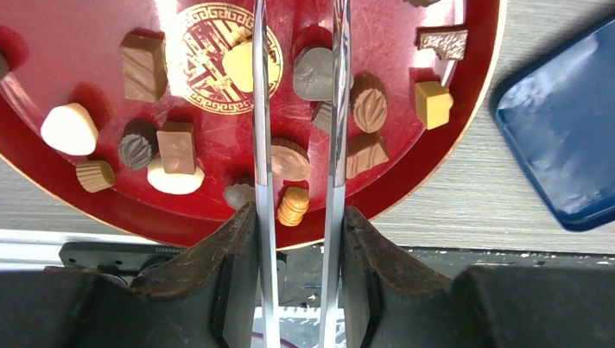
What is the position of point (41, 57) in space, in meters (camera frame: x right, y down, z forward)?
(-0.155, -0.068, 0.213)

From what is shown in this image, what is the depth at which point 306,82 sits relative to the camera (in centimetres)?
20.7

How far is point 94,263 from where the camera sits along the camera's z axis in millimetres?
336

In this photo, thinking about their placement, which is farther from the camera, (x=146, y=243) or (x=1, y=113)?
(x=146, y=243)

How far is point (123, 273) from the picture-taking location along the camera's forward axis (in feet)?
1.13

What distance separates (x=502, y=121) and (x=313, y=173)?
136 millimetres

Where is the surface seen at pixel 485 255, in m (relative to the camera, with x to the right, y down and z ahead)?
(0.171, 0.078, 0.362)

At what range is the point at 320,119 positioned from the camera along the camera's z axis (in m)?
0.23

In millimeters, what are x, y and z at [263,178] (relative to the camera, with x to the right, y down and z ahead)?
(-15, 1, 124)

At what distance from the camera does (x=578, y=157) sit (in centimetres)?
28.0

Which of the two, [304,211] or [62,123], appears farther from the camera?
[304,211]

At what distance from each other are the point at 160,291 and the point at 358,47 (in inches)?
7.36

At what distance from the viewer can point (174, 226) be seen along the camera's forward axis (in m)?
0.30

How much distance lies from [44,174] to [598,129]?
15.12 inches

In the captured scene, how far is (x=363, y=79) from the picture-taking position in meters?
0.23

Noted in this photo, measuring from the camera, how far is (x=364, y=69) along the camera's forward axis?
0.23 metres

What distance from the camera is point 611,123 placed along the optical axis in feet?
0.85

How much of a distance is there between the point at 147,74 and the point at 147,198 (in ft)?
0.39

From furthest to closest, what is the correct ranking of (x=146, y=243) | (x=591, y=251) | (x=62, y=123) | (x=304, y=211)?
(x=591, y=251) > (x=146, y=243) > (x=304, y=211) > (x=62, y=123)

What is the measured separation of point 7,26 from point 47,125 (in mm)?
57

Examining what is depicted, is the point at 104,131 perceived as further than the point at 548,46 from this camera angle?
Yes

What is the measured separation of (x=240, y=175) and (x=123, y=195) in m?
0.09

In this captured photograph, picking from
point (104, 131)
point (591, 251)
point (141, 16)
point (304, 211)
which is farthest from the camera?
point (591, 251)
